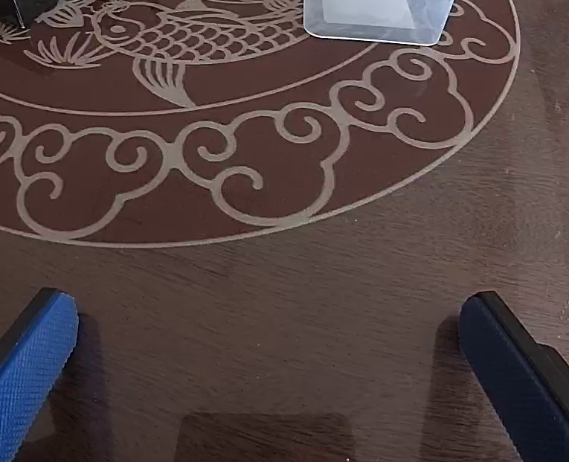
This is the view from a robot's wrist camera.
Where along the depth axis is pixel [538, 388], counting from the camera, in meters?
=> 0.075 metres
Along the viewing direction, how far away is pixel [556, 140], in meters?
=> 0.154 metres
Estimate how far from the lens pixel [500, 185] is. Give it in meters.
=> 0.143 metres
